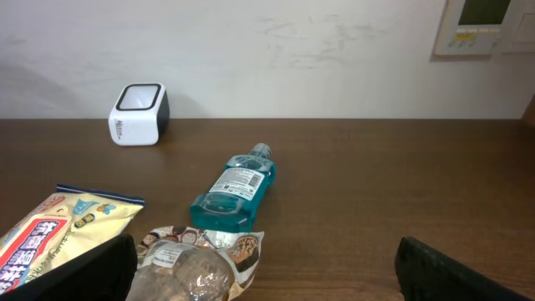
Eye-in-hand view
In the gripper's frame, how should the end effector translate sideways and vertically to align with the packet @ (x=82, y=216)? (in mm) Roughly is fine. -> 204 to the left; 121 down
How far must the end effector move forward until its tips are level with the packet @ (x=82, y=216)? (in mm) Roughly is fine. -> 167
